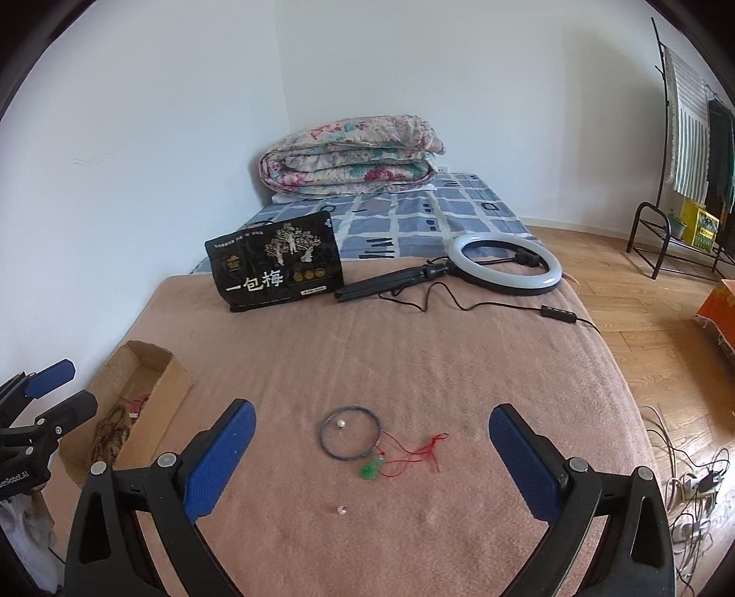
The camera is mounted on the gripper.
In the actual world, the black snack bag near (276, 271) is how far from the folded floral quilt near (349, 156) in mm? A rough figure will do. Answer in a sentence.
The segment joining the black snack bag near (276, 271) and the folded floral quilt near (349, 156) has a length of 751 millimeters.
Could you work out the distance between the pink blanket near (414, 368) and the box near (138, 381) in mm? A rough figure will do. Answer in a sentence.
The pink blanket near (414, 368) and the box near (138, 381) sit about 469 millimeters from each other.
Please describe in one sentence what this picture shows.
The picture shows a bed in a white-walled room, with a ring light, a black package, a cardboard box and a few small pieces of jewellery on it, and robotic gripper jaws in the foreground.
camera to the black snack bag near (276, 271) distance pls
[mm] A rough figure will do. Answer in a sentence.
The depth of the black snack bag near (276, 271) is 482 millimeters.
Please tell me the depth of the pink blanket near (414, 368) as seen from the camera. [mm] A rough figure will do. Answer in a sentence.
The distance between the lens and the pink blanket near (414, 368) is 367 millimeters.
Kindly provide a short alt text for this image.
Robotic grippers positioned over assorted items on a bed.
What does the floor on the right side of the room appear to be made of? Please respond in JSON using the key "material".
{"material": "wood"}
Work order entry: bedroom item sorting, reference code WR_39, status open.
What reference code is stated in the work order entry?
WR_39
